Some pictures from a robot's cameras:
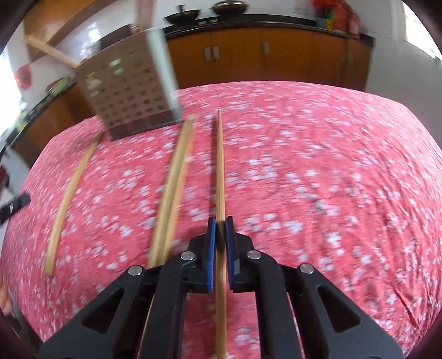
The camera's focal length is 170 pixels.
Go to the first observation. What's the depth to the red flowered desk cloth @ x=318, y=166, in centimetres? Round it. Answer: approximately 16 cm
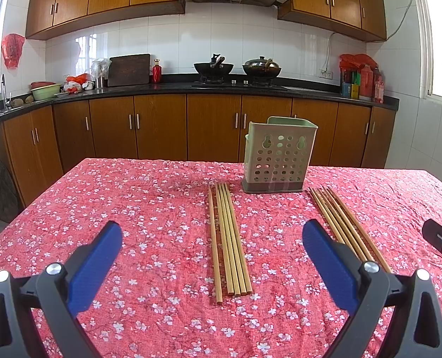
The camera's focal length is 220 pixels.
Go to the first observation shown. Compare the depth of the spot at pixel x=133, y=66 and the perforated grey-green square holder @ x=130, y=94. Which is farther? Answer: the perforated grey-green square holder @ x=130, y=94
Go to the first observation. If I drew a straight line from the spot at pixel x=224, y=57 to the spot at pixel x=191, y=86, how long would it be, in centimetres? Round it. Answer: approximately 36 cm
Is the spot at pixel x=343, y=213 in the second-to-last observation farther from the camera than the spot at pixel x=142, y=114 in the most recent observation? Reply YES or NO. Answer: NO
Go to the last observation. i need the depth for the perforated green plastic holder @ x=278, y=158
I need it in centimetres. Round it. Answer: approximately 41 cm
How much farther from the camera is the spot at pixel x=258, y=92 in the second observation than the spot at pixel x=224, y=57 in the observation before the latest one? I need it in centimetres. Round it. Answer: 38 cm
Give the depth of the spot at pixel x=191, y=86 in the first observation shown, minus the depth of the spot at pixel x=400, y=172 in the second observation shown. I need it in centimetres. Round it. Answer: 66 cm
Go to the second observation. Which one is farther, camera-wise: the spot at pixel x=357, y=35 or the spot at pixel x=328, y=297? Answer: the spot at pixel x=357, y=35
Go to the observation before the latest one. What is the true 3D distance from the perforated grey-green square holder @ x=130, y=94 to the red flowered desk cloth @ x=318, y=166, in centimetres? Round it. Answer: approximately 25 cm
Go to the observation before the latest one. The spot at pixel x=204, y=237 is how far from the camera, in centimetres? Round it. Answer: approximately 9 cm
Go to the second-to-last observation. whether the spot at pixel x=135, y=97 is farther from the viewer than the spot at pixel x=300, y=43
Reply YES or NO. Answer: NO
